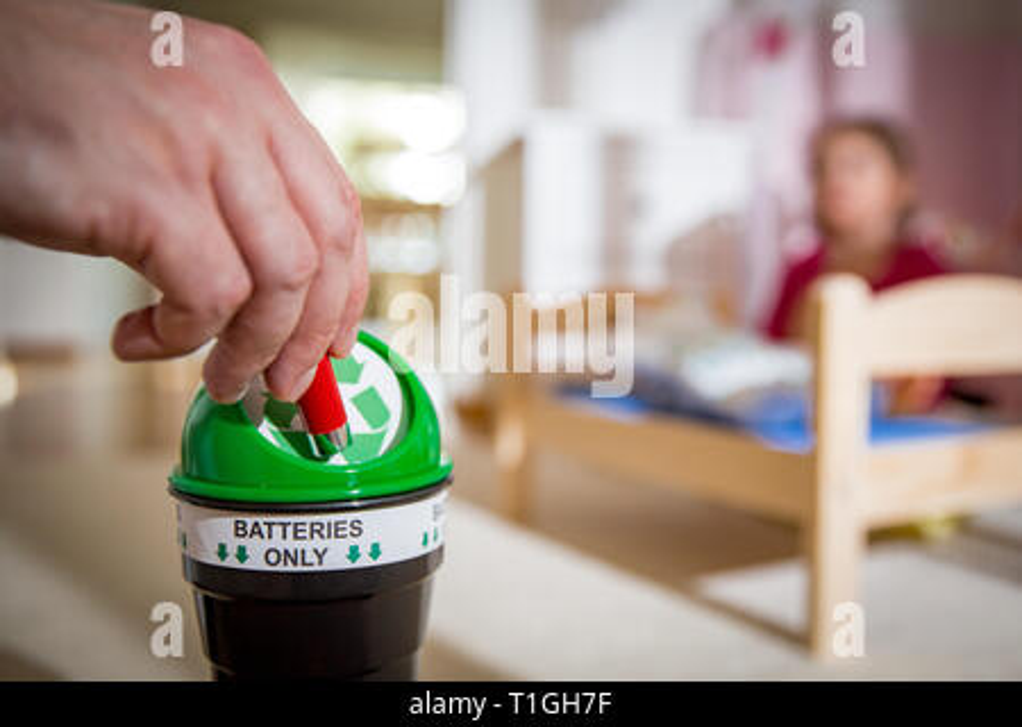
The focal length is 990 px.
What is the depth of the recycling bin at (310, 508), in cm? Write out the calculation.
Edges: (359, 331), (359, 681)
Actual span: about 21.8 cm
Span in pixels = 681 - 331 = 350 px
Distance from the camera = focal length * actual span / span in pixels = 990 * 21.8 / 350 = 61.7 cm
